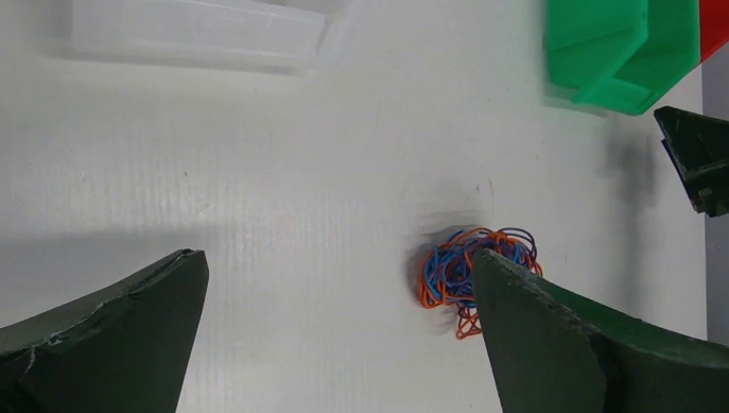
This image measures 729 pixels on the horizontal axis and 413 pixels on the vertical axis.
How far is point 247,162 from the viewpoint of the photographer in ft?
0.775

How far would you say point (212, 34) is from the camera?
0.189 metres

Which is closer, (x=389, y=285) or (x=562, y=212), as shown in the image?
(x=389, y=285)

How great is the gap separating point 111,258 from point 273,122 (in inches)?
4.10

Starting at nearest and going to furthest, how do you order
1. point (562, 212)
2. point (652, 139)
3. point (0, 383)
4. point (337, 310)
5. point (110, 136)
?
point (0, 383) → point (110, 136) → point (337, 310) → point (562, 212) → point (652, 139)

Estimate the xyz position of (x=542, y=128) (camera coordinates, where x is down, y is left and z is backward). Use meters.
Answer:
(-0.068, -0.155, -0.410)

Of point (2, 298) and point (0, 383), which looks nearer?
point (0, 383)

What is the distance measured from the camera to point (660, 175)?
1.871 feet

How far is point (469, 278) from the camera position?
31.7cm

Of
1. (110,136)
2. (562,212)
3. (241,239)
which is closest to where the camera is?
(110,136)

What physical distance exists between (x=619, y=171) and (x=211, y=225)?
17.56 inches

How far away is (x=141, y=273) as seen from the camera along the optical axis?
4.51 inches

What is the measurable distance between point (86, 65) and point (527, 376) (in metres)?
0.203

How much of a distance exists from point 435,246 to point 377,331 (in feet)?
0.234

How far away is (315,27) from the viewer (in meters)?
0.213

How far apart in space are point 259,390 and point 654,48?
0.458 meters

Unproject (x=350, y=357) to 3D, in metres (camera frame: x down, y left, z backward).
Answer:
(0.090, 0.009, -0.277)

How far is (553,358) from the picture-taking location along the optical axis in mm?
94

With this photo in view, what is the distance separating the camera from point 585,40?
38.4cm

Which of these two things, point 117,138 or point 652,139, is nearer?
point 117,138

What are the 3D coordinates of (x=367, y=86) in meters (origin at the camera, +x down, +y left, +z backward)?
(-0.074, -0.001, -0.286)

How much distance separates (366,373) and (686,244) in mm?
538

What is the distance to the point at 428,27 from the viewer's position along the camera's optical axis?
32.1 cm
